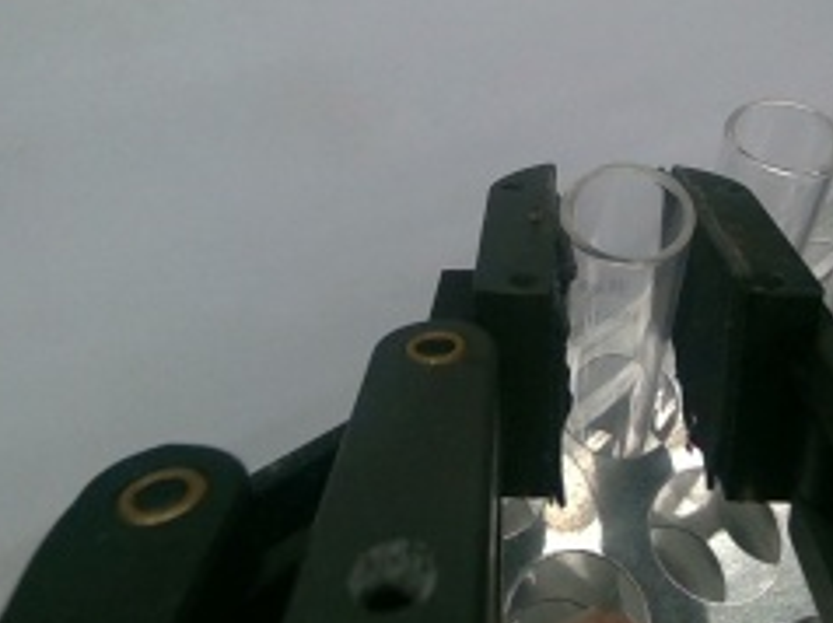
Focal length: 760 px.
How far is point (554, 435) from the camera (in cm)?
8.4
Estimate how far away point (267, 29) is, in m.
0.28
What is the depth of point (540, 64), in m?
0.28
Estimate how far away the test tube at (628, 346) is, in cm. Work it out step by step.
Physical span ≈ 3.7 cm
Edges: (628, 166), (628, 456)
Span in pixels = 456 - 166 = 290 px
Distance from the camera = focal length · physical span / span in pixels = 760 · 3.7 / 290 = 9.7 cm
